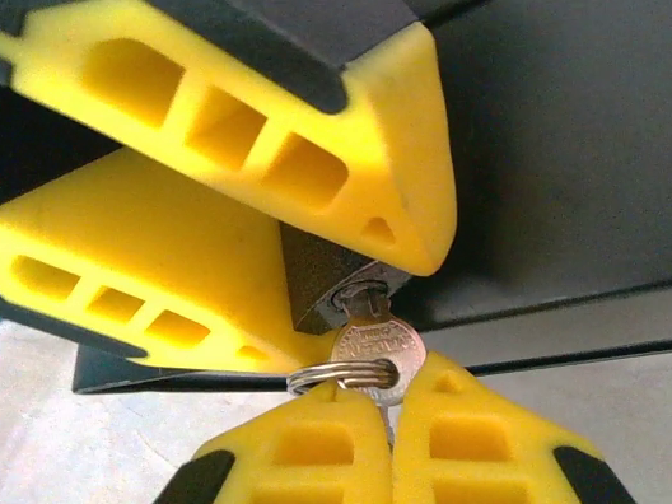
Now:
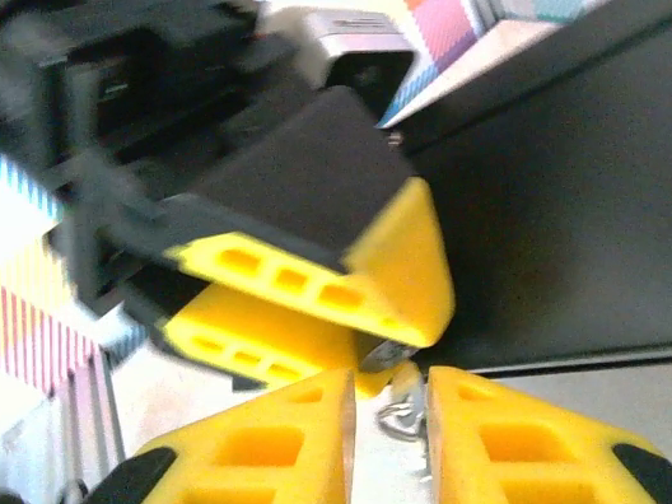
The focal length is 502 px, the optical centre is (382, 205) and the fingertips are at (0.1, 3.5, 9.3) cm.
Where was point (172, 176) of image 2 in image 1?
out of view
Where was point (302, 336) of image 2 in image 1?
[215, 269]
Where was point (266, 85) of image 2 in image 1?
out of view
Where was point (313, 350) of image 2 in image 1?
[232, 294]
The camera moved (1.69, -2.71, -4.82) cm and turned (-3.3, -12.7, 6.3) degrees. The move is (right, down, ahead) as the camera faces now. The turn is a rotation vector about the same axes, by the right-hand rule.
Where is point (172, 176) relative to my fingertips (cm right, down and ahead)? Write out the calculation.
In image 1: out of view, so can't triangulate
Depth by eye ~ 10.7 cm
Right of the camera = (x - centre x) * depth / focal length = (172 - 382) * 10.7 / 502 = -4.5 cm
Down from the camera = (y - centre y) * depth / focal length = (176 - 205) * 10.7 / 502 = -0.6 cm
Offset = (right, down, depth) - fingertips = (-4.5, -0.6, 10.7) - (0.1, 3.5, 9.3) = (-4.6, -4.1, 1.4) cm
If I closed now, would that point be between the fingertips? no
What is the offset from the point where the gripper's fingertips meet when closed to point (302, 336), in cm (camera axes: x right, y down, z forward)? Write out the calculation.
In image 1: (215, 269)
Lens distortion: small
Without the rotation = (215, 269) rotated by (3.3, 12.7, -6.3) degrees = (338, 249)
Parallax in y = 249 - 336 = -87 px
Pixels from centre = 249 - 205 = 44 px
Depth = (focal length * move down - pixels from centre * move ahead) / parallax = (502 * (-2.71) - 44 * (-4.82)) / (-87) = (-1360.42 - (-212.08)) / (-87) = -1148.34 / (-87) = 13.2 cm
Right of the camera = (x - centre x) * depth / focal length = (302 - 382) * 13.2 / 502 = -2.1 cm
Down from the camera = (y - centre y) * depth / focal length = (336 - 205) * 13.2 / 502 = 3.4 cm
Offset = (right, down, depth) - fingertips = (-2.1, 3.4, 13.2) - (0.1, 3.5, 9.3) = (-2.2, -0.1, 3.9) cm
If I closed now, would that point be between the fingertips? no
